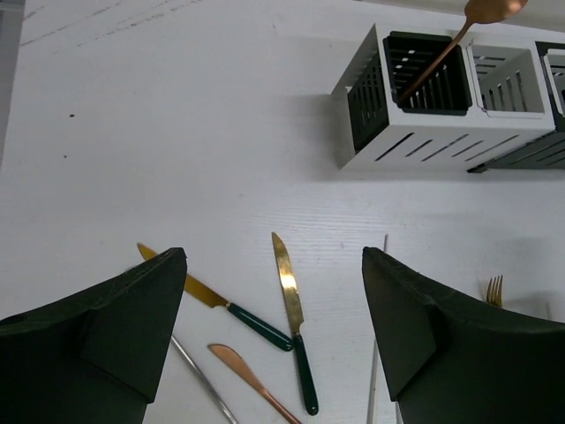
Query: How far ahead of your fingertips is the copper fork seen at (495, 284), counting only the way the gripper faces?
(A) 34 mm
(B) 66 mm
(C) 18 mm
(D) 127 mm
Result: (D)
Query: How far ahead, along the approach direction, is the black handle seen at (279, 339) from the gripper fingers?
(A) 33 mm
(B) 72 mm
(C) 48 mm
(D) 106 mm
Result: (C)
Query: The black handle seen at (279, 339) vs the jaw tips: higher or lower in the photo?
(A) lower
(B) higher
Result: (A)
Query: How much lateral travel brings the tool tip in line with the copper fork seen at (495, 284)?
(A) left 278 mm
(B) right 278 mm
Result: (B)
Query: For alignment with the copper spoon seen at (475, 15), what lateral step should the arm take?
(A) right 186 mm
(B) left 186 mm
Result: (A)
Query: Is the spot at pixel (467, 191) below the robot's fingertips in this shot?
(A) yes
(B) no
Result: (B)
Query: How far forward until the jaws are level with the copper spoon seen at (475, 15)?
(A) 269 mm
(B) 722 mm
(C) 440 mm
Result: (A)
